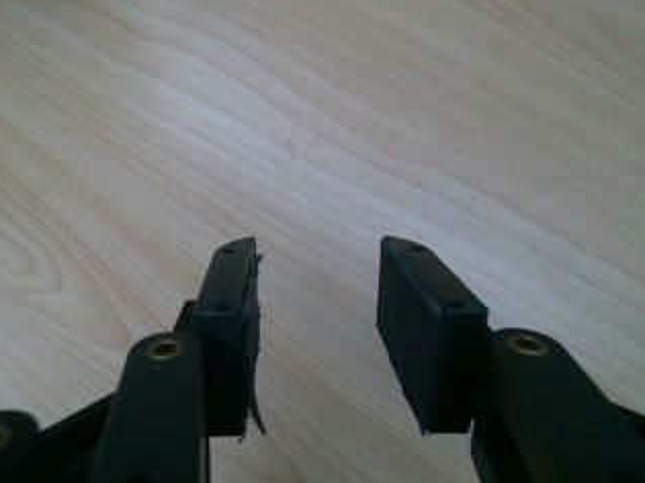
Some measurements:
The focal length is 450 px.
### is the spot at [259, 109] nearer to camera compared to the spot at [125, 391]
nope

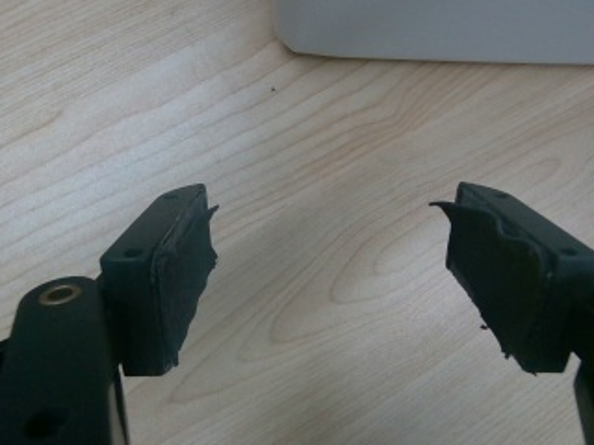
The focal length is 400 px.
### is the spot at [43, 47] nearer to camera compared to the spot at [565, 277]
nope

